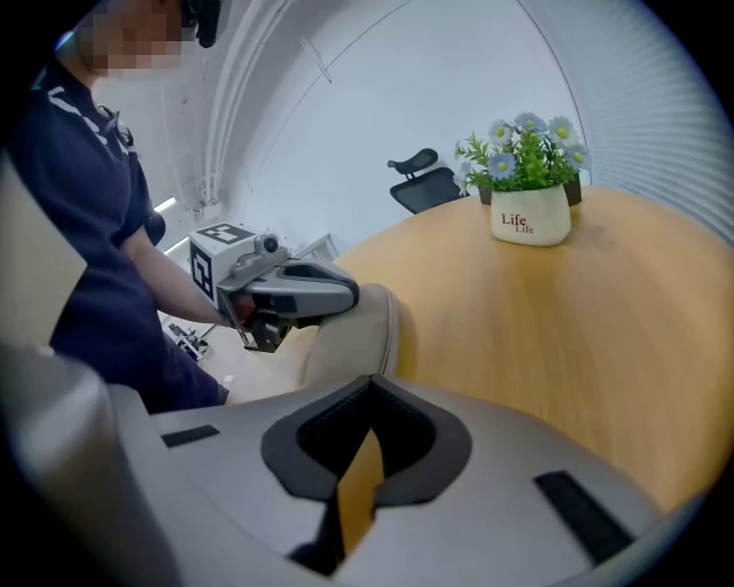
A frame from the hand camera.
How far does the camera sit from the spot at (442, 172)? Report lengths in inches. The camera is 39.0 in from the spot at (442, 172).
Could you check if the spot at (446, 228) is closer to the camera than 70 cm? Yes.
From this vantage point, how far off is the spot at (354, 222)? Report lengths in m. Roughly 1.773 m.
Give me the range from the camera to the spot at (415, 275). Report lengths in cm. Somewhere near 27.8 cm.
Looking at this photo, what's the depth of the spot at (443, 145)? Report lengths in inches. It's about 36.2 in away.
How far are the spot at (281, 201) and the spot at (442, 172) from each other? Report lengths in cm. I'd say 216.0 cm.
